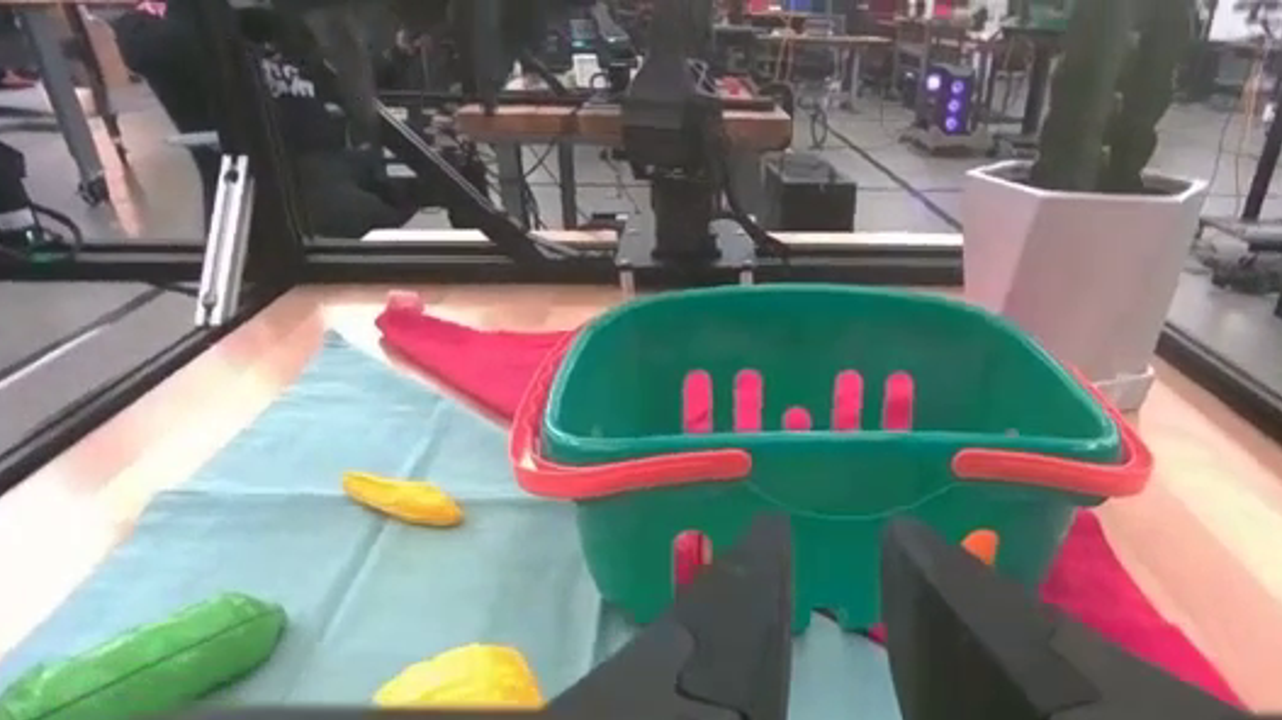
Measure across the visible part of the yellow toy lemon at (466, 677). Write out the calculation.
Physical size: about 4.3 cm
Edge pixels: (395, 677), (533, 677)
Size in the image = 533 - 395 = 138 px
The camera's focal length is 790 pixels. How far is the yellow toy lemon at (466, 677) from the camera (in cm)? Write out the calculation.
Distance from the camera = focal length * physical size / size in the image = 790 * 4.3 / 138 = 24.6 cm
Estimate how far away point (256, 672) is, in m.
0.294
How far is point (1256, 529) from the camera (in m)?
0.401
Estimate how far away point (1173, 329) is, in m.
0.606
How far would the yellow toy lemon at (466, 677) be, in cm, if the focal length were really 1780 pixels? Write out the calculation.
Distance from the camera = focal length * physical size / size in the image = 1780 * 4.3 / 138 = 55.5 cm
